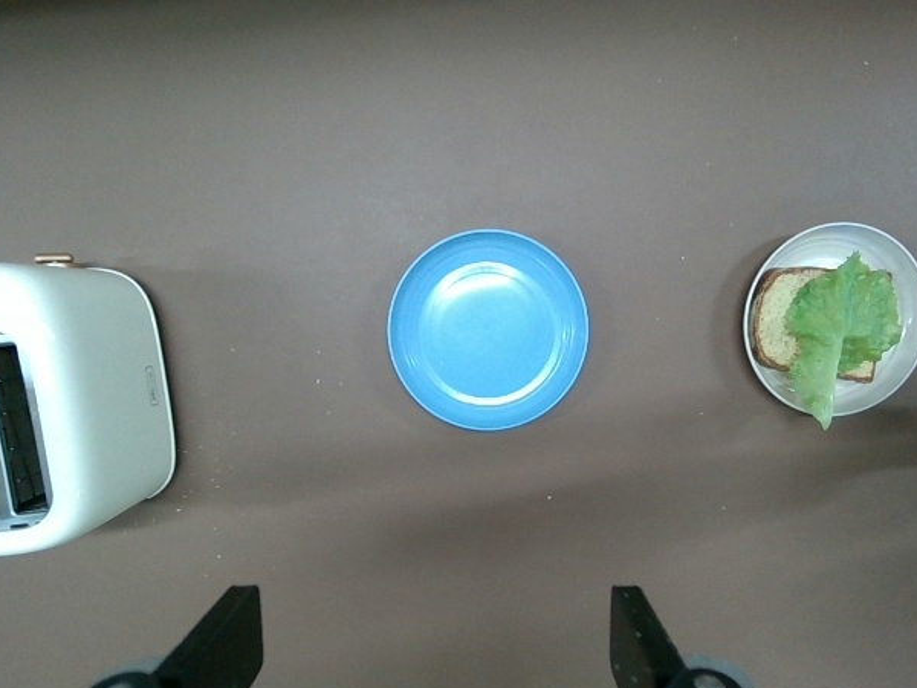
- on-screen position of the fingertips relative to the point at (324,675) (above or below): Above
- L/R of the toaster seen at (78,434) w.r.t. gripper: Left
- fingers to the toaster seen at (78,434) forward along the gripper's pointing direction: 28.3 centimetres
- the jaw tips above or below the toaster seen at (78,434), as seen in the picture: Below
